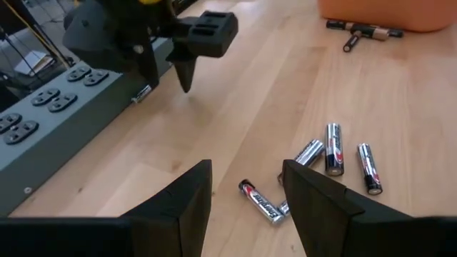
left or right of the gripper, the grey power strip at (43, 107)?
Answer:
left
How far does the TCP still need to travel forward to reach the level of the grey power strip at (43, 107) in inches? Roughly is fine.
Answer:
about 7 inches
